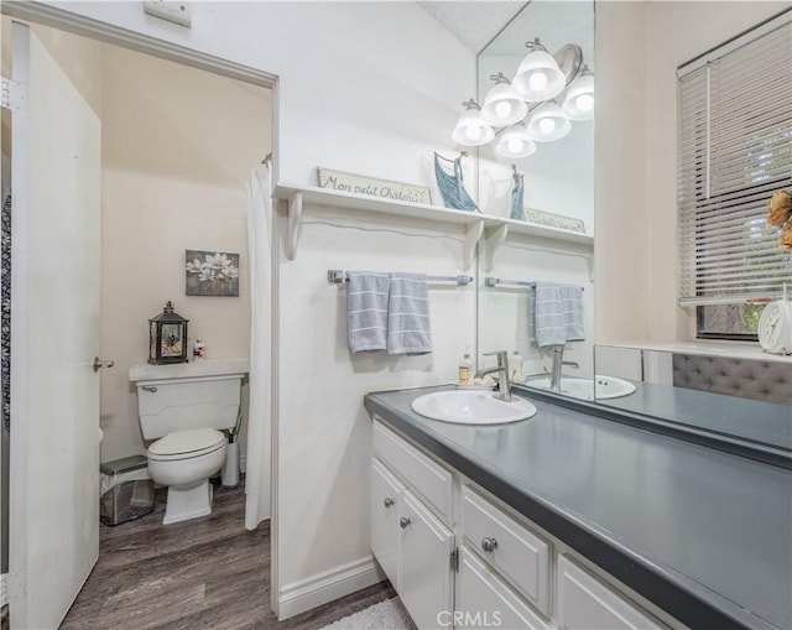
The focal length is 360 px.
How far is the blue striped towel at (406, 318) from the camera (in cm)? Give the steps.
Edges: (409, 273), (409, 355)
Actual size ≈ 35.9 cm
Size in pixels = 355 − 273 = 82 px
Distance = focal length × actual size / size in pixels = 360 × 35.9 / 82 = 157.6 cm
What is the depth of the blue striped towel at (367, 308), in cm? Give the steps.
Edges: (368, 272), (366, 352)
Actual size ≈ 33.3 cm
Size in pixels = √((368 − 366)² + (352 − 272)²) = 80 px
Distance = focal length × actual size / size in pixels = 360 × 33.3 / 80 = 149.8 cm
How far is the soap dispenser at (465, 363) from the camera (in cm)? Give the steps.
Edges: (466, 348), (464, 384)
Actual size ≈ 17.7 cm
Size in pixels = √((466 − 464)² + (384 − 348)²) = 36 px
Distance = focal length × actual size / size in pixels = 360 × 17.7 / 36 = 177.0 cm
